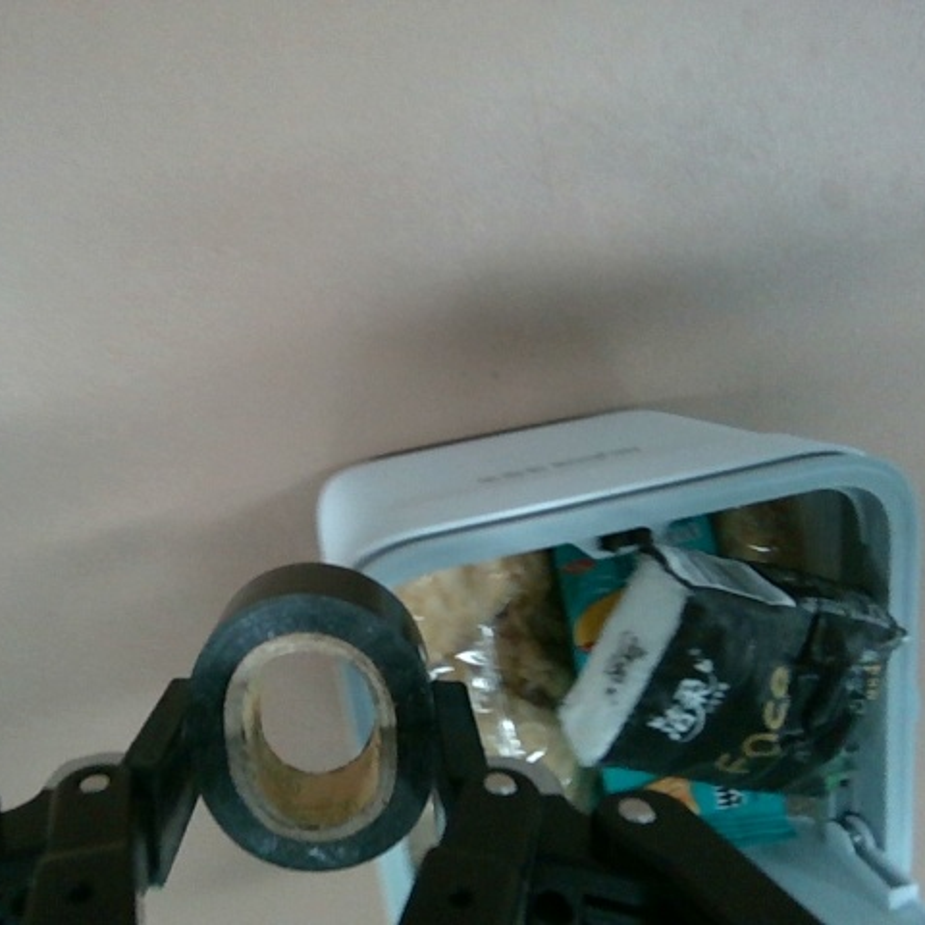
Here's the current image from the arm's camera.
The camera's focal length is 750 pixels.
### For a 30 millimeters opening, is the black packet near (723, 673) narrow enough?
no

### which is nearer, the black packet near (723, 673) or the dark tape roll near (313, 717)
black packet

